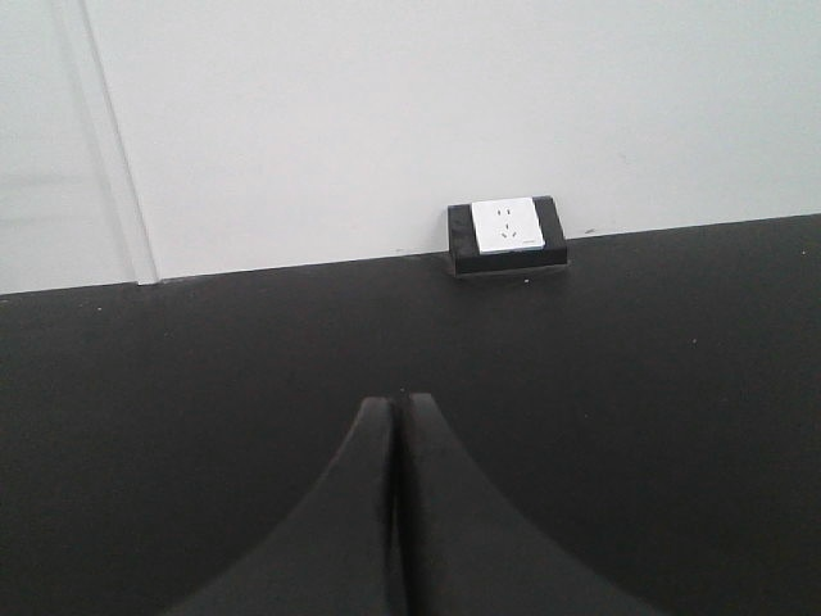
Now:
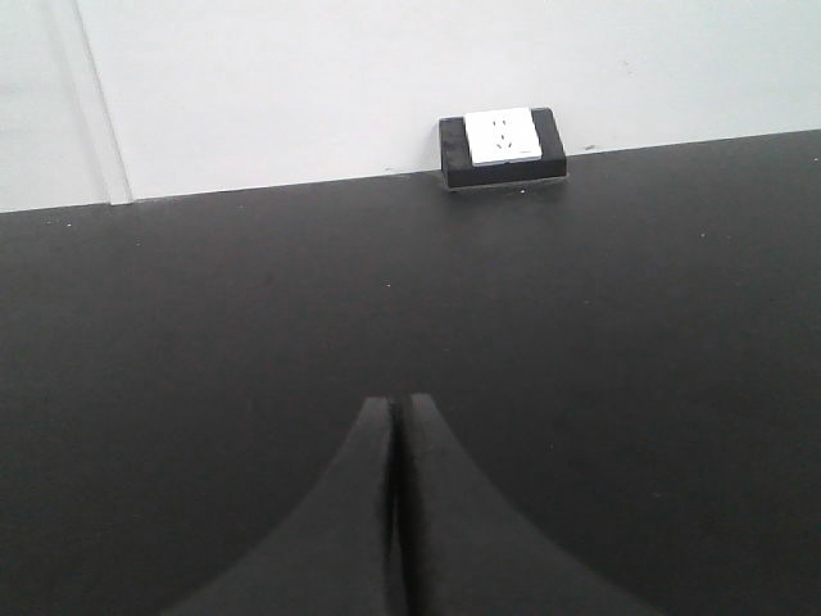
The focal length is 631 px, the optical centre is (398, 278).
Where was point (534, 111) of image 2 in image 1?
[536, 199]
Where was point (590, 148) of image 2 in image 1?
[590, 231]
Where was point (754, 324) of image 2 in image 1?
[738, 444]
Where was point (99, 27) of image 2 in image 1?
[132, 126]
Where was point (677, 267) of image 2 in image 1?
[669, 376]
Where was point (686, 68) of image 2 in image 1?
[681, 160]
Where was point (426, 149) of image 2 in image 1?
[435, 232]
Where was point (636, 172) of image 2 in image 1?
[634, 262]
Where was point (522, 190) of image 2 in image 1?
[526, 279]
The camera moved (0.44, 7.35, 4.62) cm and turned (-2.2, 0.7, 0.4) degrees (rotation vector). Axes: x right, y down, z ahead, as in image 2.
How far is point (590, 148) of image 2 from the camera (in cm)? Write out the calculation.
Same point in image 1: (590, 231)
Lens distortion: small
With the camera's turn undone = (590, 231) rotated by (2.2, -0.7, -0.4) degrees = (582, 205)
Shift in y = 205 - 148 = 57 px
Pixels from centre = 205 - 278 = -73 px
Depth = (focal length * move down - pixels from centre * move ahead) / shift = (631 * 7.35 - (-73) * 4.62) / 57 = (4637.85 - (-337.26)) / 57 = 4975.11 / 57 = 87.3 cm
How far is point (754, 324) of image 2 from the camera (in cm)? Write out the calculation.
Same point in image 1: (738, 444)
Lens distortion: small
With the camera's turn undone = (738, 444) rotated by (2.2, -0.7, -0.4) degrees = (726, 415)
Shift in y = 415 - 324 = 91 px
Pixels from centre = 415 - 278 = 137 px
Depth = (focal length * move down - pixels from centre * move ahead) / shift = (631 * 7.35 - 137 * 4.62) / 91 = (4637.85 - 632.94) / 91 = 4004.91 / 91 = 44.0 cm
